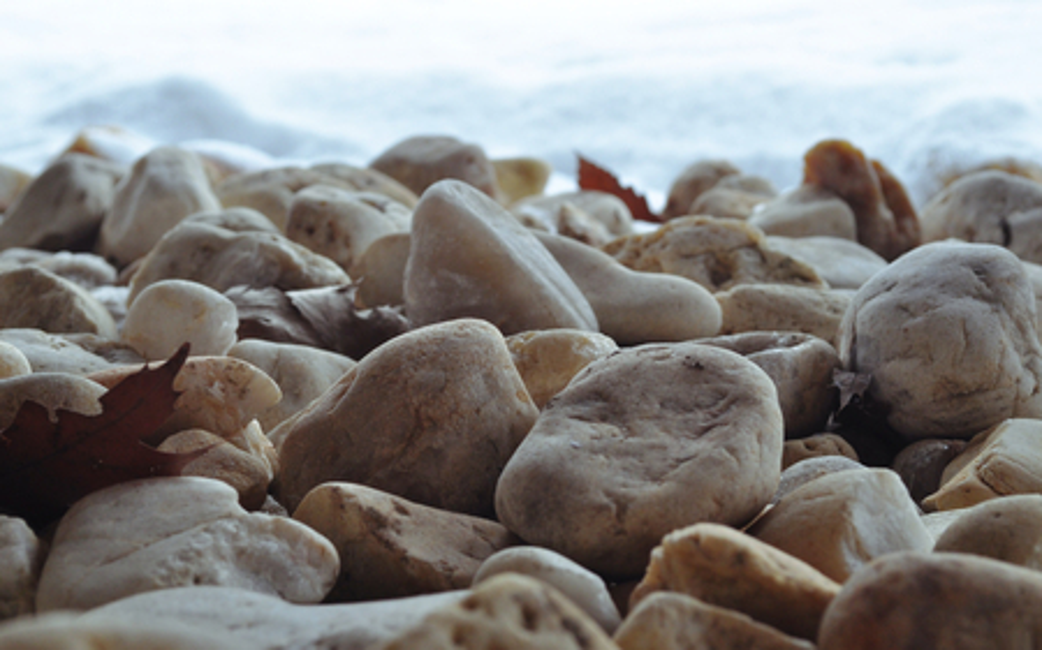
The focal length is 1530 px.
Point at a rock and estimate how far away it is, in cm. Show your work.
Location: (179, 547)
Opposite edges: (54, 544), (334, 549)
Size in pixels = sqrt((334 - 54)^2 + (549 - 544)^2) = 280 px
Actual size: about 7.2 cm
Distance = focal length * actual size / size in pixels = 1530 * 7.2 / 280 = 39.3 cm
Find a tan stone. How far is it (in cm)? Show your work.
Location: (644, 454)
Opposite edges: (501, 521), (776, 394)
Size in pixels = sqrt((776 - 501)^2 + (521 - 394)^2) = 303 px
Actual size: about 8.3 cm
Distance = focal length * actual size / size in pixels = 1530 * 8.3 / 303 = 41.9 cm
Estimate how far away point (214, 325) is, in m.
0.59
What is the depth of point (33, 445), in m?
0.42
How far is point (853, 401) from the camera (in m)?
0.55
